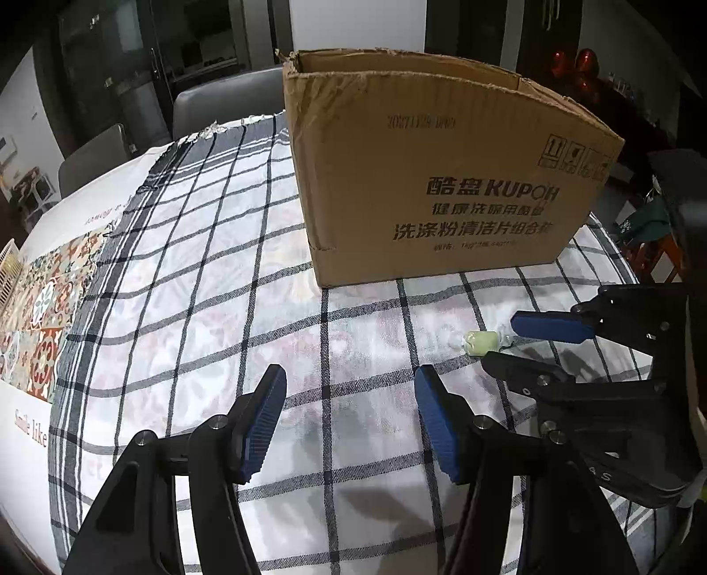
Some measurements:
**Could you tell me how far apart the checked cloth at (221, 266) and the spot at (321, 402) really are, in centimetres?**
15.1 centimetres or so.

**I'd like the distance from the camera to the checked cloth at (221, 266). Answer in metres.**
Looks like 0.224 metres.

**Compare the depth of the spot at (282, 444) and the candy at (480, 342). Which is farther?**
The candy at (480, 342) is more distant.

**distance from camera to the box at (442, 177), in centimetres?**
About 12.8 centimetres from the camera.

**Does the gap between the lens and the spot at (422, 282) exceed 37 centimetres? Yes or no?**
no

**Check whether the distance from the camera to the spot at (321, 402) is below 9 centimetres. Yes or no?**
no

